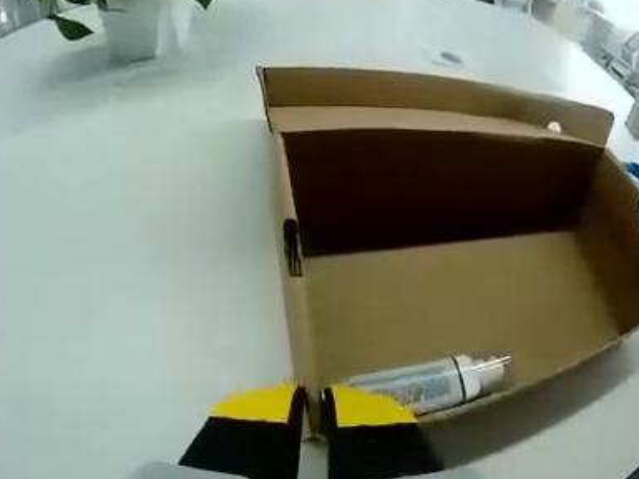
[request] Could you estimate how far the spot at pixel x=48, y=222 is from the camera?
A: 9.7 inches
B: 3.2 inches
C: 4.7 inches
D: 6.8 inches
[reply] A
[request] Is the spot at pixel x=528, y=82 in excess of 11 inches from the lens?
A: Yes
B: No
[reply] A
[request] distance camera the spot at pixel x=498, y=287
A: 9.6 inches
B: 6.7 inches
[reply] A
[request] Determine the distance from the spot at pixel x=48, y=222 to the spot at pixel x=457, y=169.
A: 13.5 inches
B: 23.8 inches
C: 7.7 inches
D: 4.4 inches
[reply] A
